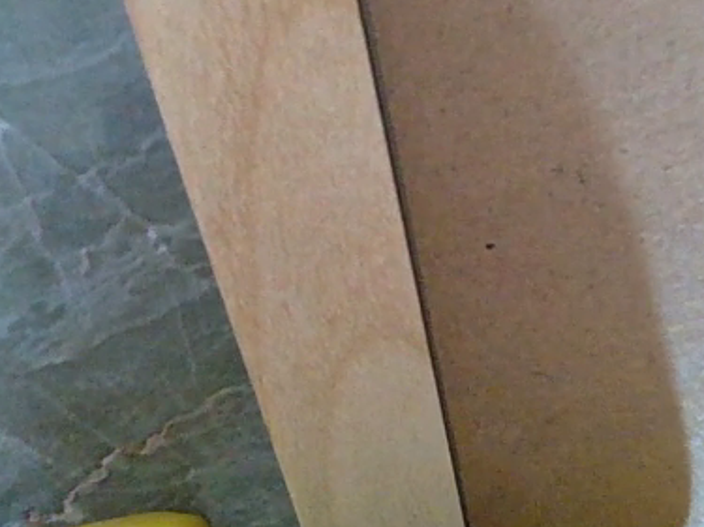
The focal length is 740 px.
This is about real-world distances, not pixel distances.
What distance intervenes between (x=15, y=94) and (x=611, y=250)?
0.06 meters

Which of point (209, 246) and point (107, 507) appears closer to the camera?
point (209, 246)

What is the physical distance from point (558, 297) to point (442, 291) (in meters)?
0.01

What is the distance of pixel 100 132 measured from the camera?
6.6 centimetres

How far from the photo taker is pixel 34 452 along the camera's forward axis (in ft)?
0.27

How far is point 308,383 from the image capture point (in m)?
0.07

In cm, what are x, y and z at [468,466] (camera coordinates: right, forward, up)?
(1.3, 8.3, -2.3)

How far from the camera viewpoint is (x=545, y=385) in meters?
0.08

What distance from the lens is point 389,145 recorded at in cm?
6.5

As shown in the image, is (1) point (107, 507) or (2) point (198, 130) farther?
(1) point (107, 507)

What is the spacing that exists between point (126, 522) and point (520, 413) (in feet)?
0.15

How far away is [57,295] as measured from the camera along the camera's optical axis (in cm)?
7.4

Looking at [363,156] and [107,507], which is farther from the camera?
[107,507]

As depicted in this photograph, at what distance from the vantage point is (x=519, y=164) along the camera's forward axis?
0.07 meters

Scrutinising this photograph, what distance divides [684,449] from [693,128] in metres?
0.04

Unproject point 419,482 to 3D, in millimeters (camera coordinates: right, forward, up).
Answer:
(7, 75, -22)

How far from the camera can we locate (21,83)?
0.210 feet

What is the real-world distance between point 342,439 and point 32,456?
37 mm

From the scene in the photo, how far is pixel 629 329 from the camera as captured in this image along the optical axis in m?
0.07

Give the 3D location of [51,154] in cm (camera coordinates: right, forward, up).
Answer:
(-2.7, 6.7, 1.0)

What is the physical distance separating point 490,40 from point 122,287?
4.2cm
